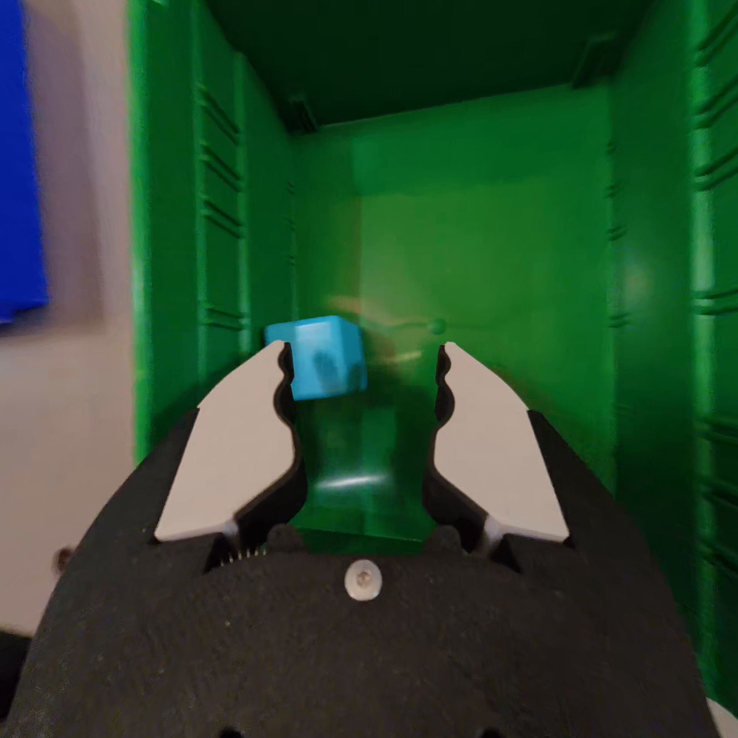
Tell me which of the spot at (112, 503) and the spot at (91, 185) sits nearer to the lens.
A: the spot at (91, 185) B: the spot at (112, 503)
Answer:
B: the spot at (112, 503)
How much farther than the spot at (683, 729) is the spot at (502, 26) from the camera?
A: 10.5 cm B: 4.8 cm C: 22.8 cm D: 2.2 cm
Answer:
A: 10.5 cm
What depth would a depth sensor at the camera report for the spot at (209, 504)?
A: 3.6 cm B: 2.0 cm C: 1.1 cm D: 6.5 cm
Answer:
D: 6.5 cm
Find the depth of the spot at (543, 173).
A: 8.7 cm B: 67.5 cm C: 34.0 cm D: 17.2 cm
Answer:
D: 17.2 cm
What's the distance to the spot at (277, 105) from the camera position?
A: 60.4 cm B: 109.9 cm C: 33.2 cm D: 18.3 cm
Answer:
D: 18.3 cm
